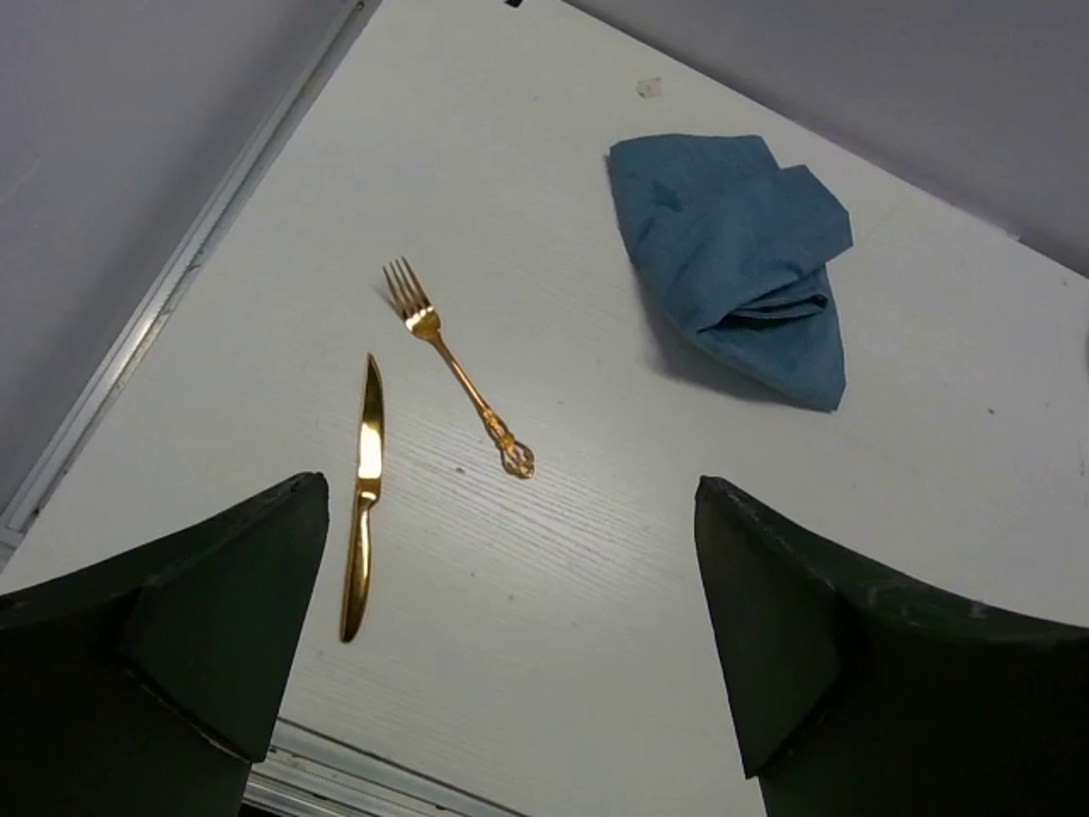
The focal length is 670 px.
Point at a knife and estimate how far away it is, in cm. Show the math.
Position in the image: (371, 426)
Edge pixels: (353, 638), (378, 370)
Span in pixels = √((378 - 353)² + (638 - 370)²) = 269 px
True span ≈ 20.2 cm
Depth = focal length · true span / span in pixels = 670 · 20.2 / 269 = 50.3 cm
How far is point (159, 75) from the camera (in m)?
0.46
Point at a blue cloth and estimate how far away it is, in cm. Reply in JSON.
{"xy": [732, 234], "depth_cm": 58.0}
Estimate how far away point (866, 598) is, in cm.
8.0
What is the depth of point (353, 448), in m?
0.51
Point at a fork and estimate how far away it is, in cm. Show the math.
Position in the image: (410, 298)
Edge pixels: (388, 265), (527, 477)
Span in pixels = √((527 - 388)² + (477 - 265)²) = 254 px
True span ≈ 21.1 cm
Depth = focal length · true span / span in pixels = 670 · 21.1 / 254 = 55.7 cm
